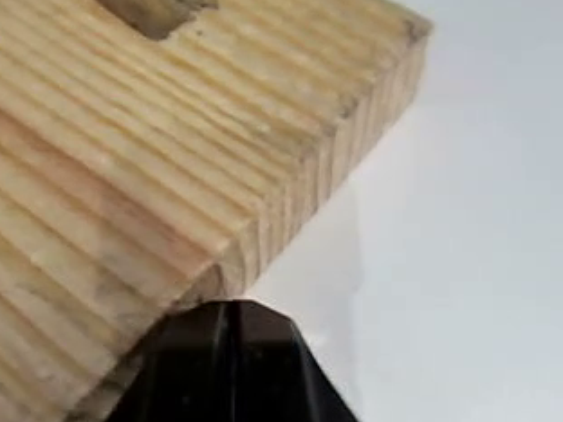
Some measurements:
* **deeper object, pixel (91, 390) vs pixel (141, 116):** Pixel (141, 116).
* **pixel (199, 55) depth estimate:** 0.115 meters.
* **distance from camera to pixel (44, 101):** 0.106 meters.
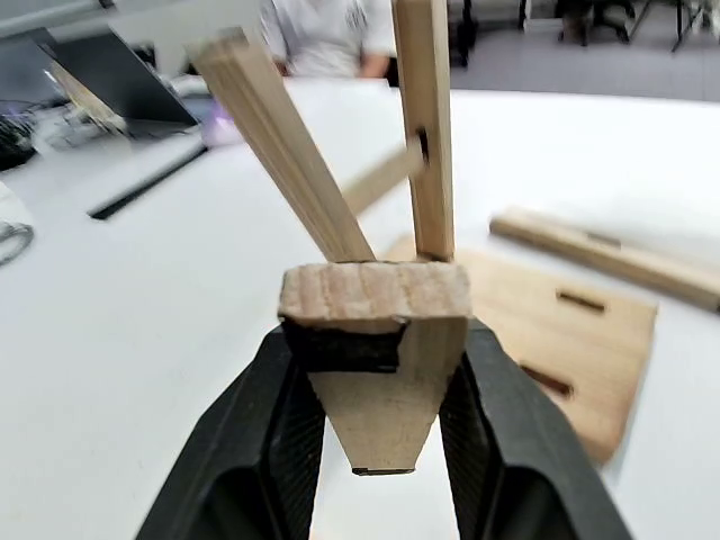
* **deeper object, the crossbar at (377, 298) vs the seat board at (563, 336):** The seat board.
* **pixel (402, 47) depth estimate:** 0.249 meters.
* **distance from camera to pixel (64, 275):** 0.448 meters.
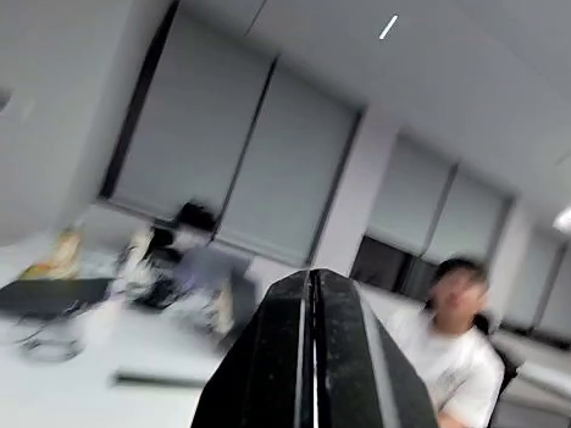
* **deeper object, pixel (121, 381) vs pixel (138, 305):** Pixel (138, 305).
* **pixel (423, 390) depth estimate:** 0.057 meters.
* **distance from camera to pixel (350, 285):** 0.079 meters.
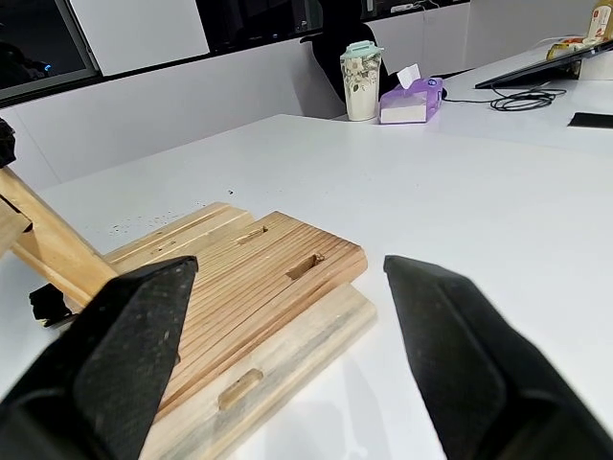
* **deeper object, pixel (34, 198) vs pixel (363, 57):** Pixel (363, 57).
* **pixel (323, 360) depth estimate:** 0.187 meters.
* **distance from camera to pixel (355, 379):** 0.180 meters.
